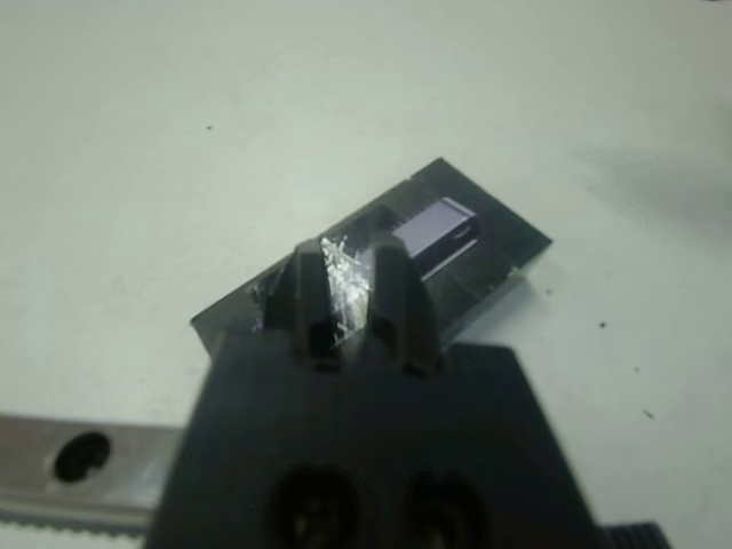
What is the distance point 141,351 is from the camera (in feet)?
0.378

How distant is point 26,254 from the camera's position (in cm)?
13.7

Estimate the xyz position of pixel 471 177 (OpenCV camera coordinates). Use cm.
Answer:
(5.3, -4.1, 14.1)

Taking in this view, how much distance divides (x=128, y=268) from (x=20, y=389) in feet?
0.172

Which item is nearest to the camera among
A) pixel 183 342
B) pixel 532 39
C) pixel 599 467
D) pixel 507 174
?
pixel 599 467

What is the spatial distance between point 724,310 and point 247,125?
0.203 meters

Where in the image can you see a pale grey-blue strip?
(432, 223)

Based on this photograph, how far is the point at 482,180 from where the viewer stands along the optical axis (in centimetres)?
14.0

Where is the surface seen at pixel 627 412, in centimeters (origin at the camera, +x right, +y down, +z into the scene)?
(8.2, 4.0, 9.7)

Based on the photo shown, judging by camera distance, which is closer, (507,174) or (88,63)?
(507,174)

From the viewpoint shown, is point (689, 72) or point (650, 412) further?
point (689, 72)

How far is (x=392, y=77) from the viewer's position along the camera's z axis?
17.6cm

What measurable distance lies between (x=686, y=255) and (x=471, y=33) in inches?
6.15

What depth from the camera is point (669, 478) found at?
89 mm

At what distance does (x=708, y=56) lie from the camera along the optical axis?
0.172 meters

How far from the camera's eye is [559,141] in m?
0.148

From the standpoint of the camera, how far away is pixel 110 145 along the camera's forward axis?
0.164 metres

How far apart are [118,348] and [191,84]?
146mm
